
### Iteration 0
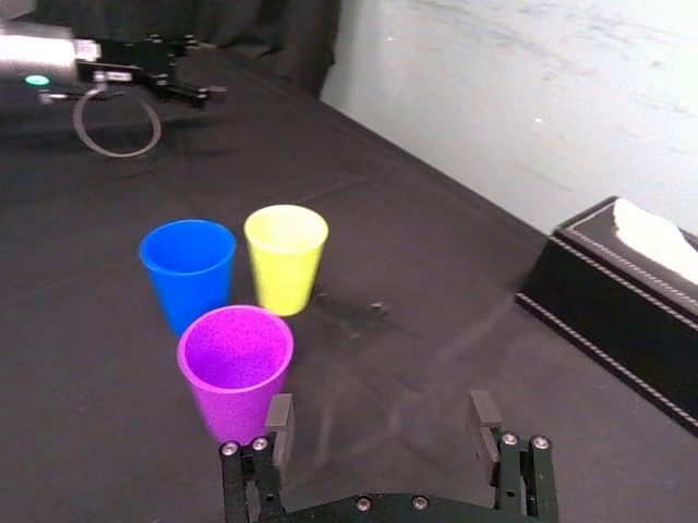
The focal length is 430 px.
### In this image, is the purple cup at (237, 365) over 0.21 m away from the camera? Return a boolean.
True

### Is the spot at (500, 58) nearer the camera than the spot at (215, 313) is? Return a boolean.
False

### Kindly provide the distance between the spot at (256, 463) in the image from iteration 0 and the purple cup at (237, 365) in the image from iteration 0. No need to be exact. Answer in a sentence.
The Euclidean distance from the spot at (256, 463) in the image from iteration 0 to the purple cup at (237, 365) in the image from iteration 0 measures 0.17 m.


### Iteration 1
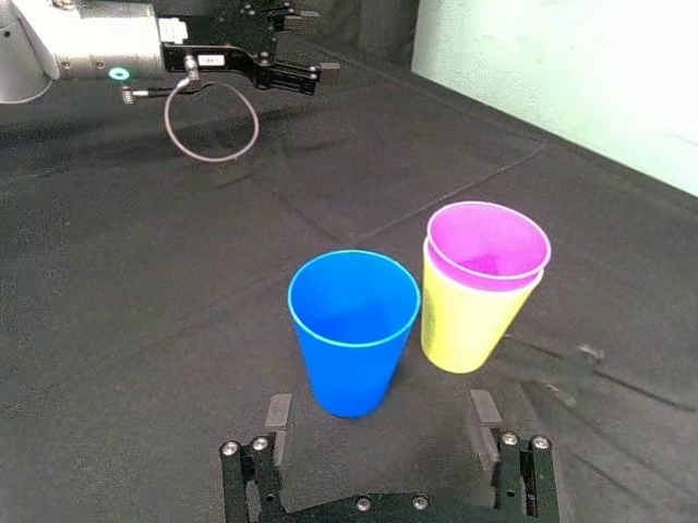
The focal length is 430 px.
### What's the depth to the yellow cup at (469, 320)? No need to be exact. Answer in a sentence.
The depth of the yellow cup at (469, 320) is 0.23 m.

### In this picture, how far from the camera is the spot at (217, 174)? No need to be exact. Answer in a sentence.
Measured from the camera, the spot at (217, 174) is 0.43 m away.

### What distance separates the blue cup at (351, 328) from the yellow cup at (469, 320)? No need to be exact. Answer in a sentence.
The blue cup at (351, 328) and the yellow cup at (469, 320) sit about 0.07 m from each other.

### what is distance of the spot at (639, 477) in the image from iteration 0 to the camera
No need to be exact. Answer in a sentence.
From where the picture was taken, the spot at (639, 477) in the image from iteration 0 is about 0.32 m away.

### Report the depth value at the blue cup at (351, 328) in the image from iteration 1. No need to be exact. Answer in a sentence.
The distance between the camera and the blue cup at (351, 328) in the image from iteration 1 comes out to 0.27 m.

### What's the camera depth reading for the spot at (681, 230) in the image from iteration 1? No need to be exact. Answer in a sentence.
The distance from the camera to the spot at (681, 230) in the image from iteration 1 is 0.39 m.

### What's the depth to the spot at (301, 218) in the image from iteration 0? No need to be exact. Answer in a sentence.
The spot at (301, 218) in the image from iteration 0 sits 0.37 m from the camera.

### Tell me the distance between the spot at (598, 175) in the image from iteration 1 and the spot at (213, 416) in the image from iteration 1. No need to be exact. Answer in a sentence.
The spot at (213, 416) in the image from iteration 1 lies at a distance from the spot at (598, 175) in the image from iteration 1 of about 0.45 m.

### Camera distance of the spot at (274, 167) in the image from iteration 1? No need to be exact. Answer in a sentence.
Looking through the camera, the spot at (274, 167) in the image from iteration 1 is about 0.45 m away.

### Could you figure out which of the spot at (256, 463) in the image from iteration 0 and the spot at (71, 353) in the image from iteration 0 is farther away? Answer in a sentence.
Of the spot at (256, 463) in the image from iteration 0 and the spot at (71, 353) in the image from iteration 0, the one with the larger depth is the spot at (71, 353) in the image from iteration 0.

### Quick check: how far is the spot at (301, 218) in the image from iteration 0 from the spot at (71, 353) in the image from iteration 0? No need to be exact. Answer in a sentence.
A straight line from the spot at (301, 218) in the image from iteration 0 to the spot at (71, 353) in the image from iteration 0 would be 0.21 m long.

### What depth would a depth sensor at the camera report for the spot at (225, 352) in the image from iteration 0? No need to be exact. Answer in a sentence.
The depth of the spot at (225, 352) in the image from iteration 0 is 0.29 m.

